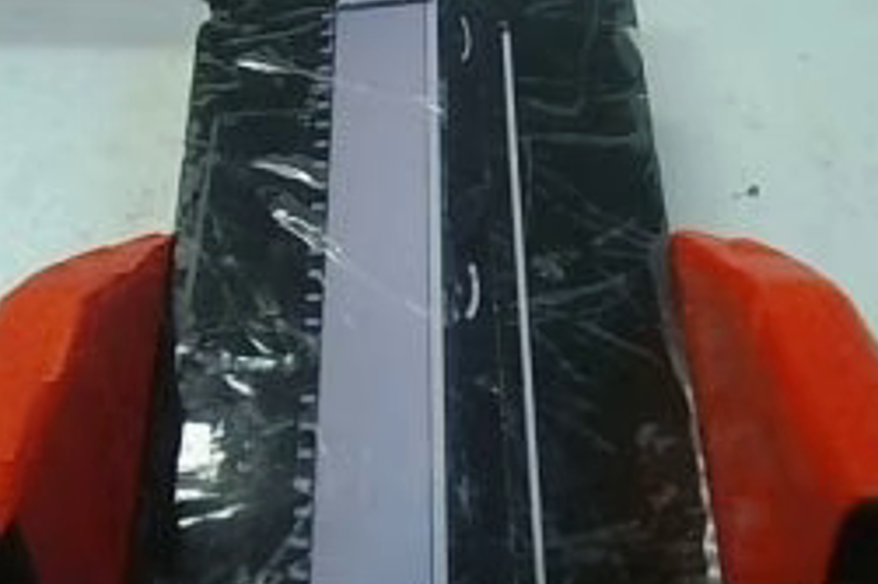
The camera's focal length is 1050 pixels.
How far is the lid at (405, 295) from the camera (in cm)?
11.5
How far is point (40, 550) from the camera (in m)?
0.08
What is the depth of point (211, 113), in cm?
12.7
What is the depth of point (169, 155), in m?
0.15
